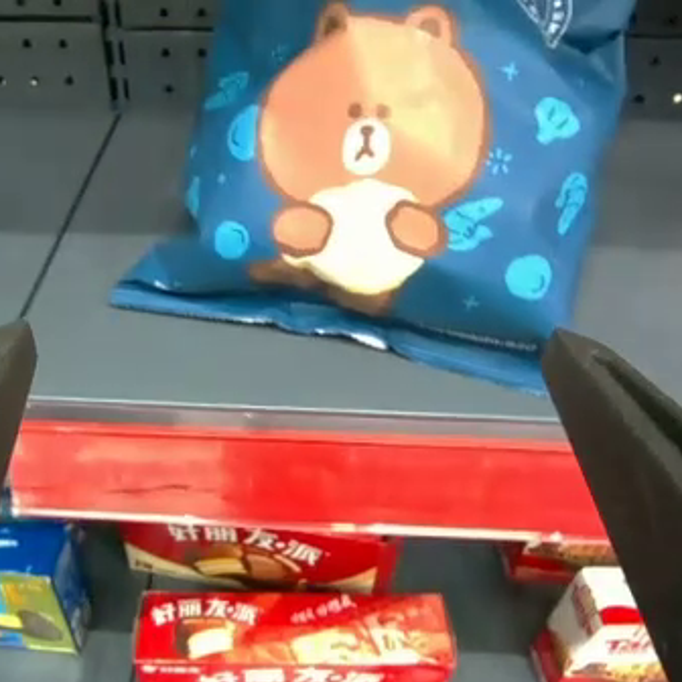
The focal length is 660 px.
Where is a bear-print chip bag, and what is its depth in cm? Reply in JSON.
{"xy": [404, 128], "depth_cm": 26.5}
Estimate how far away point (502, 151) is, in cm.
26.8
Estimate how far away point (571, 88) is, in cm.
27.1
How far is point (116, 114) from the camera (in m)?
0.467
